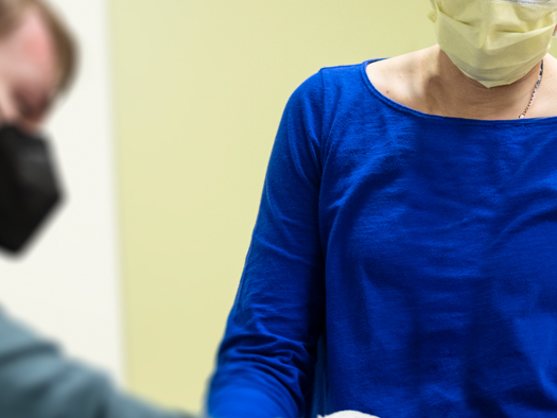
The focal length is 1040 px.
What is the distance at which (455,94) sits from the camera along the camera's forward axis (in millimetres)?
1118

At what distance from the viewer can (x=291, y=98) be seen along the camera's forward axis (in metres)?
1.16

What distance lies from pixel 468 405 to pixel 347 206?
9.3 inches

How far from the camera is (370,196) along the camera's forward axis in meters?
1.07

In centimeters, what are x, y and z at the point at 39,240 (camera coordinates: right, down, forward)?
(-26, 3, 114)

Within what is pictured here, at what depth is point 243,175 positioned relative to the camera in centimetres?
122

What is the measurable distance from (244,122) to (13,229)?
492 millimetres

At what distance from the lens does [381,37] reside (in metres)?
1.29

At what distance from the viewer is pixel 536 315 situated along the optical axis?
3.42 feet

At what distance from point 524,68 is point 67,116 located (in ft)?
1.66

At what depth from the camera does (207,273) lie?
1202 millimetres

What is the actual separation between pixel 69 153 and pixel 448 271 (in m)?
0.44

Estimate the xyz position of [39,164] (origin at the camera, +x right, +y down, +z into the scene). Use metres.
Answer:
(-0.18, -0.03, 0.78)

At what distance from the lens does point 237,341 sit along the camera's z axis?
1061mm

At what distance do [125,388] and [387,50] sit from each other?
52 centimetres

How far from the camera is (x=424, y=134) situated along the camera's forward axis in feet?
3.60

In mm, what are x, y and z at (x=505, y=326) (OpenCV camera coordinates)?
(227, 117, 1043)

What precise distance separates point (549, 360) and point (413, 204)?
21 centimetres
